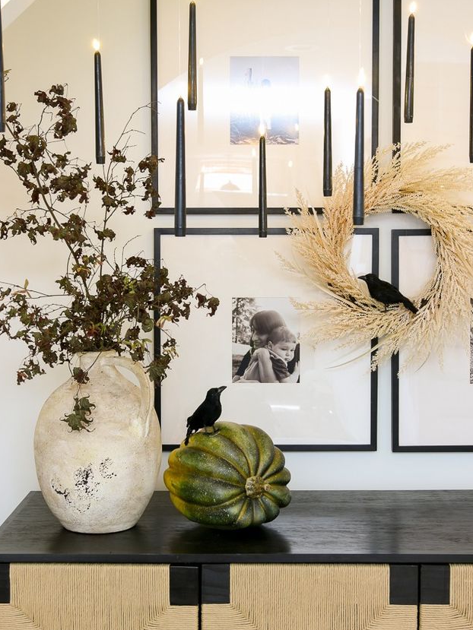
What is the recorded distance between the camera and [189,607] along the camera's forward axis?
4.77ft

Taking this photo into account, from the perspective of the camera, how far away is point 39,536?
1.55m

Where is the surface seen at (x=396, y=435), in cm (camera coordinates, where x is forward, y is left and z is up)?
(198, -42, -32)

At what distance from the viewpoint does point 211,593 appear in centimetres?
145

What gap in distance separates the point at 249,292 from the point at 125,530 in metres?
0.70

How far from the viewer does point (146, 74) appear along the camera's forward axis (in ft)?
6.49

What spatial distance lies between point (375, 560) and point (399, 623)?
0.14 meters

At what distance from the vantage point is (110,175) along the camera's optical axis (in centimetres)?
193

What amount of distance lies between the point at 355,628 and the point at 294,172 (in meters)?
1.11

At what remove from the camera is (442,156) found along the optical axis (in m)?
1.97

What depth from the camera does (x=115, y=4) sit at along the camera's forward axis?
1.97 m

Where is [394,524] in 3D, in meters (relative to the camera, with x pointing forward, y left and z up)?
(1.64, -0.35, -0.46)

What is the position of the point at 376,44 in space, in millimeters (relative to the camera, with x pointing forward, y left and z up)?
(1959, -364, 706)

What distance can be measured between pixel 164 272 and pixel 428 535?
79cm

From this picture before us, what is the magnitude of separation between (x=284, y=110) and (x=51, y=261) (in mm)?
731

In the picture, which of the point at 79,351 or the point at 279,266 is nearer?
the point at 79,351

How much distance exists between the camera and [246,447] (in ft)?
5.18

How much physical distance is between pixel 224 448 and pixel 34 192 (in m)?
0.67

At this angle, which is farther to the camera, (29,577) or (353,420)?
(353,420)

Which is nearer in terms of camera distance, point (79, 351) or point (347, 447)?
point (79, 351)

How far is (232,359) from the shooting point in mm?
1975
